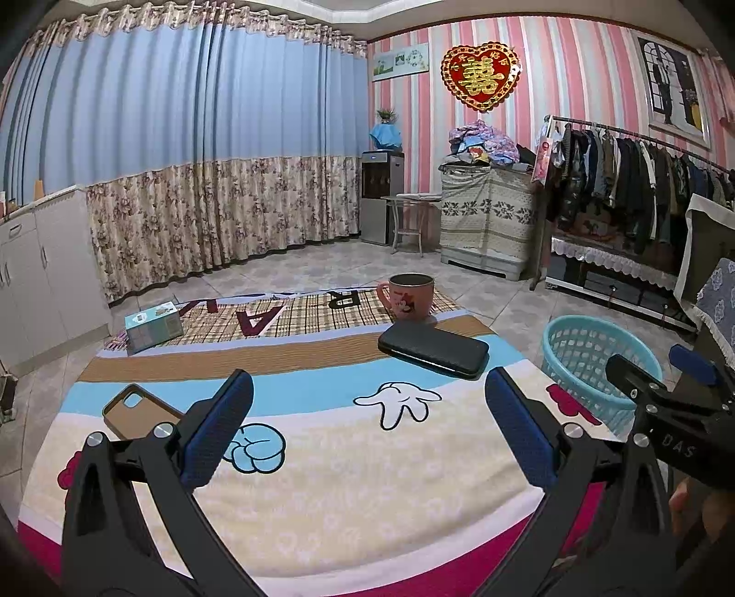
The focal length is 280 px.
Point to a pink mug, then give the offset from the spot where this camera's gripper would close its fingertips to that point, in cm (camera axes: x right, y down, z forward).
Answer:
(410, 296), offset (7.0, -2.7, 32.9)

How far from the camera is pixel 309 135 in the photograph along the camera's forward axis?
253.4 centimetres

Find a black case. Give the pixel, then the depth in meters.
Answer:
(434,349), 0.384 meters

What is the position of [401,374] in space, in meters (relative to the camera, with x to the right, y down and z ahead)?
(0.045, 0.107, 0.361)

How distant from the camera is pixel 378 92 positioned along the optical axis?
109.71 inches

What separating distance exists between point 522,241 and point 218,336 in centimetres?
214.7

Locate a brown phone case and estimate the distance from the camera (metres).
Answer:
(138,411), 0.247 metres

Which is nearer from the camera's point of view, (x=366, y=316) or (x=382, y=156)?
(x=366, y=316)

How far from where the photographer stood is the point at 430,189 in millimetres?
2822

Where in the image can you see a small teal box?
(154, 324)

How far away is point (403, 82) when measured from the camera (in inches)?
99.94

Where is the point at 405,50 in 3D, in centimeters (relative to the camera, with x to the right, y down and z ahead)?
(43.4, -275.4, 233.1)

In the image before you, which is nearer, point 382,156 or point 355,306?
point 355,306

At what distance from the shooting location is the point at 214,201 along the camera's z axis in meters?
2.066

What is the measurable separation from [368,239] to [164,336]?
9.464 feet

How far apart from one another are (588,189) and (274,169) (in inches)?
103.49

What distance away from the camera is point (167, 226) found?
183.7 centimetres

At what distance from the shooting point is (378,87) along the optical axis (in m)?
2.755

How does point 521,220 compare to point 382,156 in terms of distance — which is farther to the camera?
point 382,156

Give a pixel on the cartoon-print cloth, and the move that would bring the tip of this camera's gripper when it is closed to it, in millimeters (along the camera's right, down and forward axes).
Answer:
[322, 482], offset (-39, 133, 76)

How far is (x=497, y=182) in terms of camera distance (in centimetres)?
188.8

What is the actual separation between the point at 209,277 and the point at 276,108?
1.684 meters
